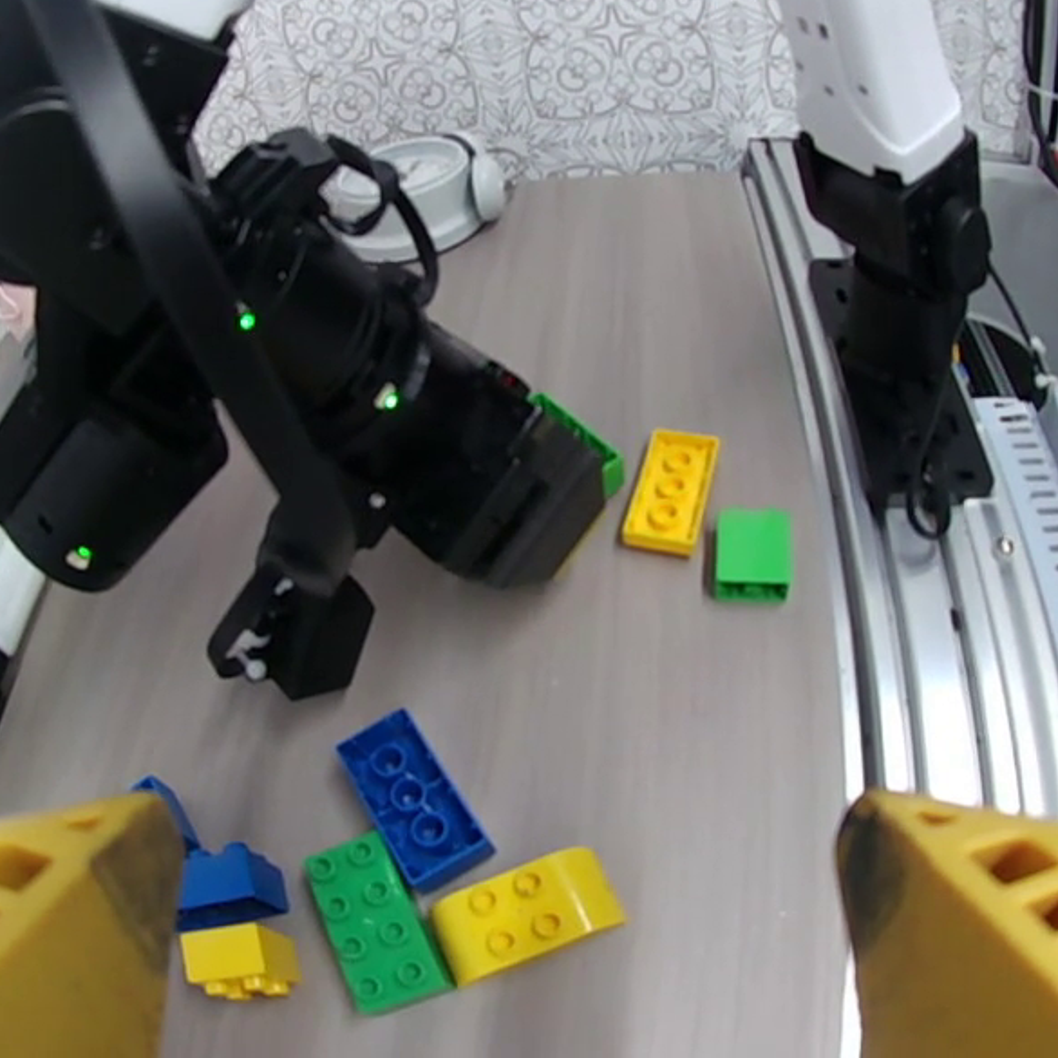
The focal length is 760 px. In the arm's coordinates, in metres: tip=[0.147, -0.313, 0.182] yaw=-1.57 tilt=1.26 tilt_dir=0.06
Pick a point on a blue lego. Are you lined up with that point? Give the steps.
Blue lego: at (434, 838)
Going straight down, the gripper lands at: (598, 979)
Gap right in the image ≈ -0.055 m
Gap up in the image ≈ 0.056 m
Image right, in the arm's axes = (cos(yaw), sin(yaw)) = (cos(-1.57), sin(-1.57)) = (0.001, -1.000)
Image up, in the arm's axes = (-sin(yaw), cos(yaw)) = (1.000, 0.001)
Move = gap right × image right + gap up × image up = -0.055 × (0.001, -1.000) + 0.056 × (1.000, 0.001) = (0.056, 0.055) m
Target = tip + move = (0.147, -0.313) + (0.056, 0.055) = (0.203, -0.258) m
Distance to move = √(0.056² + 0.055²) = 0.078 m
Lined up (within 0.02 m)? 0.078 ≥ 0.02, so no
